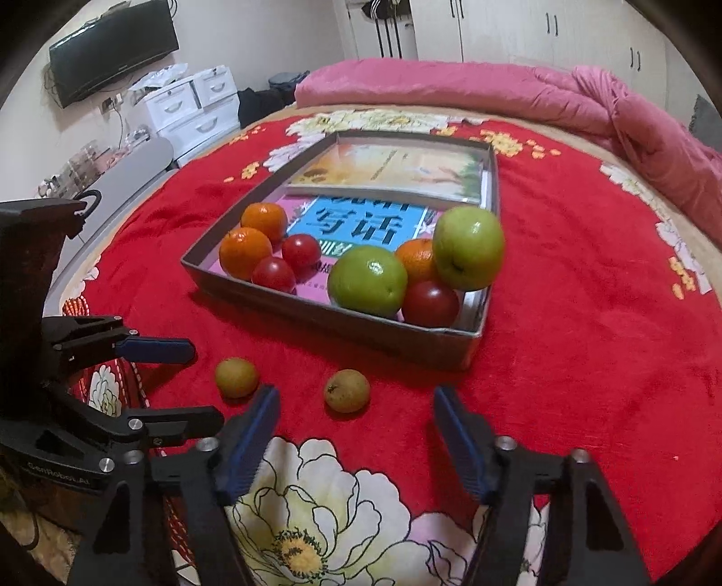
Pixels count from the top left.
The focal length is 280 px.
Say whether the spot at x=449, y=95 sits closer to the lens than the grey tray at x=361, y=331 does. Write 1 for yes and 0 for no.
0

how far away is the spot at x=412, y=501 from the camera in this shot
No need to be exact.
10 cm

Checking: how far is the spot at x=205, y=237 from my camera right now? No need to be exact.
21 cm

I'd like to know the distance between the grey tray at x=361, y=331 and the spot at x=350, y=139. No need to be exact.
33 cm

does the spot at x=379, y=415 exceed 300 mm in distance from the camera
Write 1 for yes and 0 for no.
0

